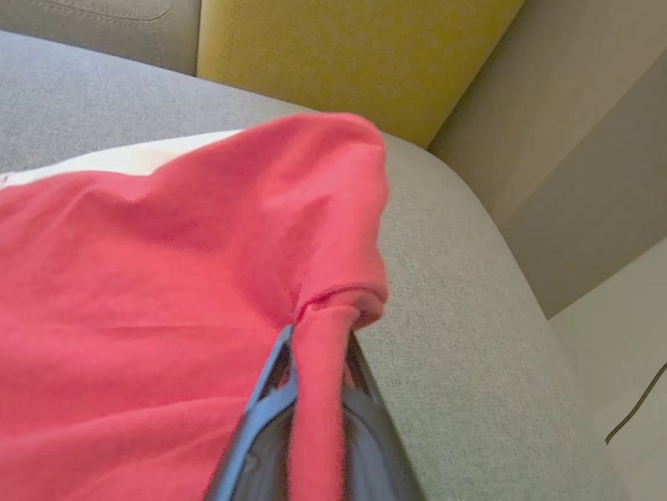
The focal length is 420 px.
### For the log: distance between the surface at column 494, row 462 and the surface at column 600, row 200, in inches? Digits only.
14.0

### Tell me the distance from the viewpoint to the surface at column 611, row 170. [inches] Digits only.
17.0

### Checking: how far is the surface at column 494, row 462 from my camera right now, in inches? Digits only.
8.7

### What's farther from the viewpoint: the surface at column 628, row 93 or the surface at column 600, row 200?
surface at column 600, row 200

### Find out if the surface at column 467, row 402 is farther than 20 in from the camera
no

